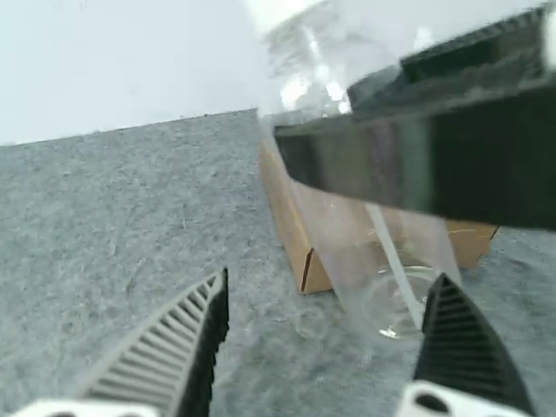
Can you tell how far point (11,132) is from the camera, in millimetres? 521 mm.
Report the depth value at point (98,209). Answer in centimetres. 41.0 cm.
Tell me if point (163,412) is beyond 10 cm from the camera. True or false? False.
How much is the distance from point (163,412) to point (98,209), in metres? 0.375 m.
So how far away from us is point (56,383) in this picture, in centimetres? 27.2 cm.
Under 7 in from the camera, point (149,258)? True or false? False.
